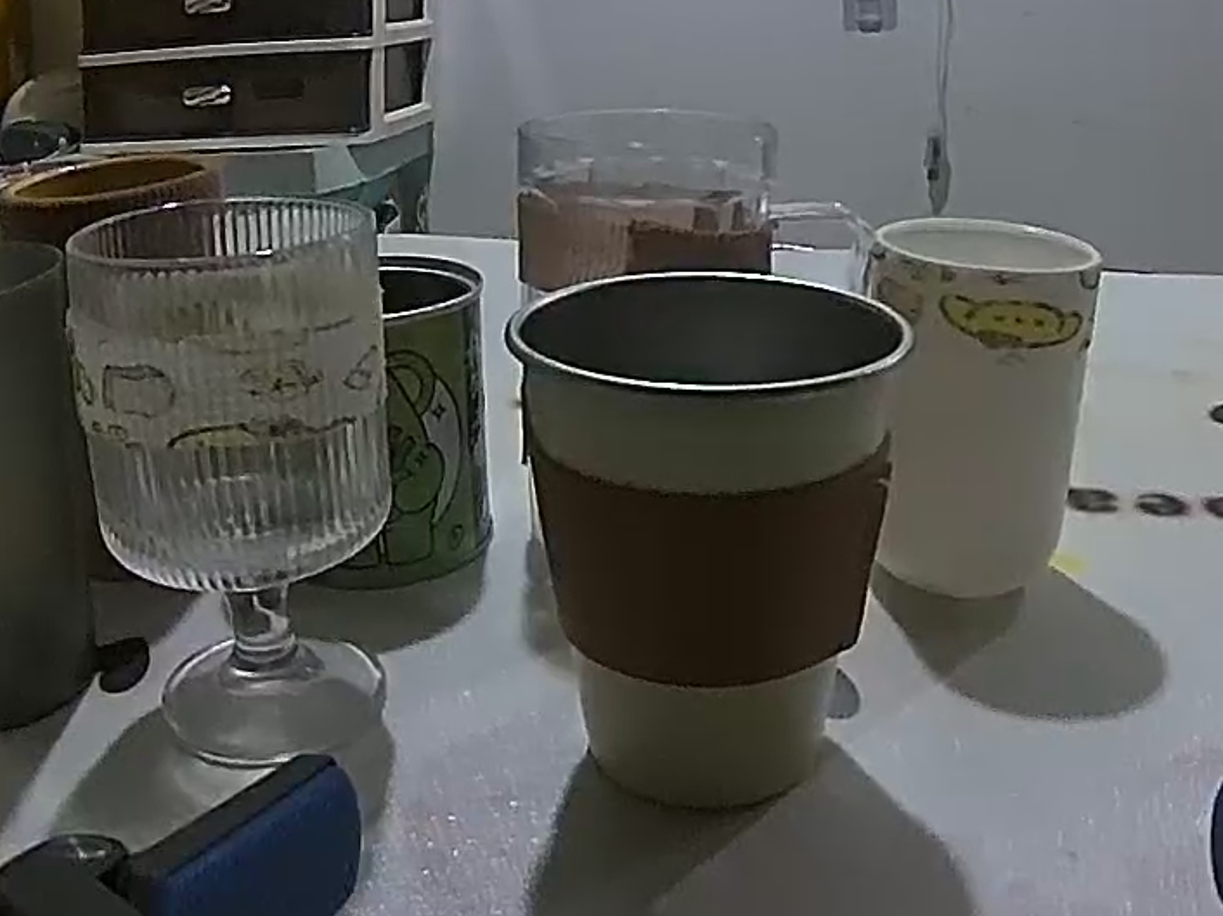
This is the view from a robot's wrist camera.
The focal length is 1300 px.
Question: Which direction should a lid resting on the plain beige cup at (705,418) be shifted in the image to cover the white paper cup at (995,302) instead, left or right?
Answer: right

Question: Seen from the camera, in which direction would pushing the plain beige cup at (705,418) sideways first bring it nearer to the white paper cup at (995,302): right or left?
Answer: right

